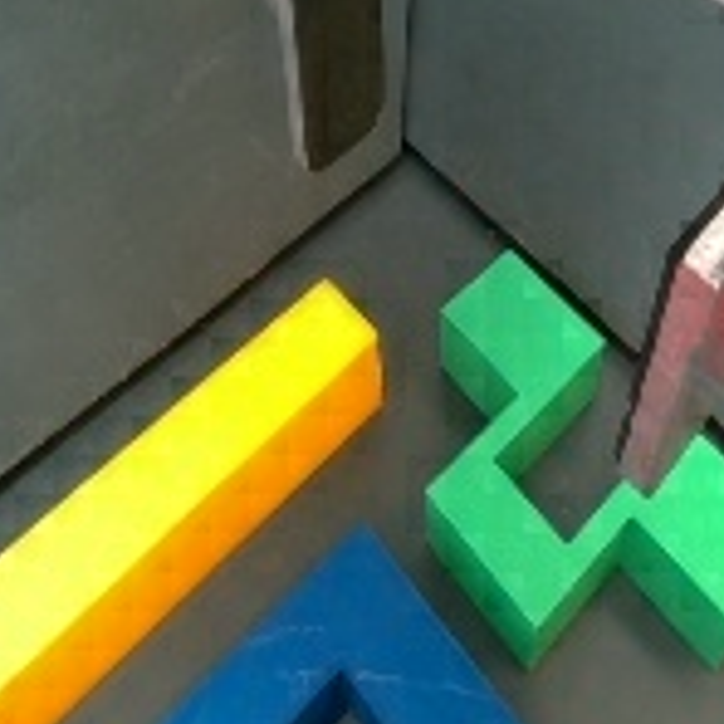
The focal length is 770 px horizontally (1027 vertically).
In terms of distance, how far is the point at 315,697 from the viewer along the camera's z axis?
0.265m

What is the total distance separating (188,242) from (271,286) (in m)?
0.046

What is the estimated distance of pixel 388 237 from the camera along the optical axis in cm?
41.6

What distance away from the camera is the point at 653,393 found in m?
0.121

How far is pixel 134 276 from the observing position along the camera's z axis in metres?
0.372

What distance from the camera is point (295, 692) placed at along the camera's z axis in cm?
26.6

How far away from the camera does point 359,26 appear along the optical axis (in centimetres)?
16.7

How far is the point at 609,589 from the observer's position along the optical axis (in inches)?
12.10

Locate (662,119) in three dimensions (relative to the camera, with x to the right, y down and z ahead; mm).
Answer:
(143, -86, 356)

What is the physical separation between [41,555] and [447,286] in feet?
0.692

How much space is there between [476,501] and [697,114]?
175 mm

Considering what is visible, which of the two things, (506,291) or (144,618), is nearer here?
(144,618)

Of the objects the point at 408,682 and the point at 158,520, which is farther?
the point at 158,520

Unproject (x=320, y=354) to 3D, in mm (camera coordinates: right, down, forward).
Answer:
(-17, -2, 331)

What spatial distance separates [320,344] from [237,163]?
0.333 feet

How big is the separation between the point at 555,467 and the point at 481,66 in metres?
0.175

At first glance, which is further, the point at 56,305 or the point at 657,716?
the point at 56,305

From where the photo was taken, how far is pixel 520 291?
0.351 meters

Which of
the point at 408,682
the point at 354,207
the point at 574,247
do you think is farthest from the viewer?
the point at 354,207

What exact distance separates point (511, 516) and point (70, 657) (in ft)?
0.554

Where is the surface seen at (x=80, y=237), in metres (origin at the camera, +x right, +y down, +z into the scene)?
(-0.126, -0.042, 0.361)

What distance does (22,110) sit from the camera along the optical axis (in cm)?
35.1

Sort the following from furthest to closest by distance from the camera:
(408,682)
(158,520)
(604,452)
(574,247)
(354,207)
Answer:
(354,207) > (574,247) > (604,452) > (158,520) > (408,682)
